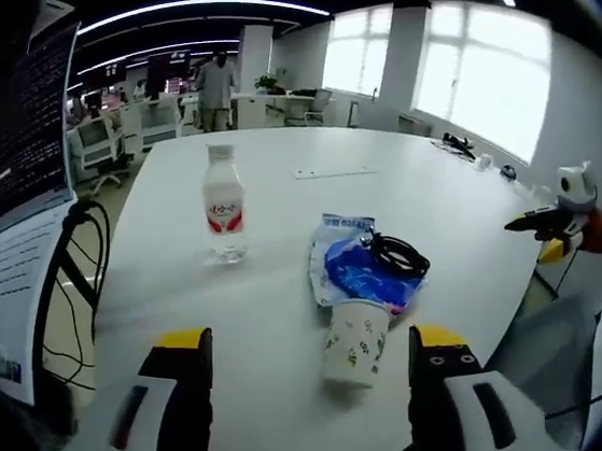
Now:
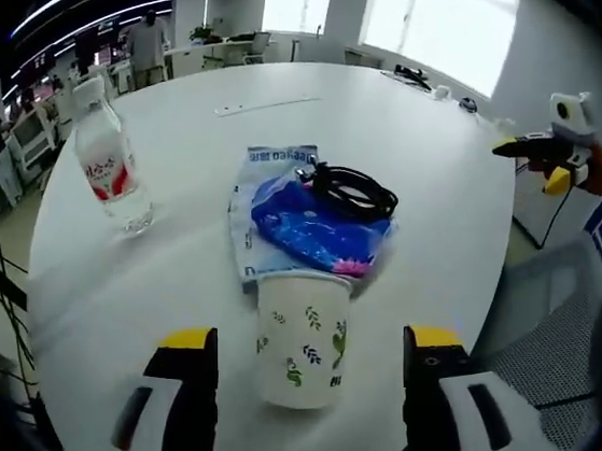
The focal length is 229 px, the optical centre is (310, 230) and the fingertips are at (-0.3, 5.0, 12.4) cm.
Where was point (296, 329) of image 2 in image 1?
[357, 331]
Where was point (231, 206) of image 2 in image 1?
[311, 256]
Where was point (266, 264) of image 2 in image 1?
[335, 298]
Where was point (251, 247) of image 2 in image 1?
[325, 286]
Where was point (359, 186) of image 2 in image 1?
[402, 253]
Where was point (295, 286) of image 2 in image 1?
[360, 307]
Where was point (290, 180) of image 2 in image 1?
[356, 244]
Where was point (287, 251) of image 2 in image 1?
[349, 292]
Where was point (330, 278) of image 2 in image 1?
[380, 305]
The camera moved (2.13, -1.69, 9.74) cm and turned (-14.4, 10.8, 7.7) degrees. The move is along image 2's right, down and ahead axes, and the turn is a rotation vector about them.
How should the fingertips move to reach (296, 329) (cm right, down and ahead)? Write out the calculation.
Match in image 1: (357, 331)
Lens distortion: too large to triangulate
Depth: about 11.8 cm
Right of the camera: about -0.8 cm
Down from the camera: about 5.5 cm
From the fingertips = (right, down, depth) - fingertips = (-0.8, 5.5, 11.8) - (-0.3, 5.0, 12.4) = (-0.5, 0.5, -0.6) cm
If I closed now, would that point be between the fingertips? yes
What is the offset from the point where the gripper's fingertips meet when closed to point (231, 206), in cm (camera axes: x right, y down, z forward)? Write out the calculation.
Match in image 1: (311, 256)
Lens distortion: too large to triangulate
Depth: about 23.5 cm
Right of the camera: about -8.5 cm
Down from the camera: about -2.6 cm
From the fingertips = (right, down, depth) - fingertips = (-8.5, -2.6, 23.5) - (-0.3, 5.0, 12.4) = (-8.2, -7.6, 11.1) cm
If I closed now, would that point be between the fingertips? no
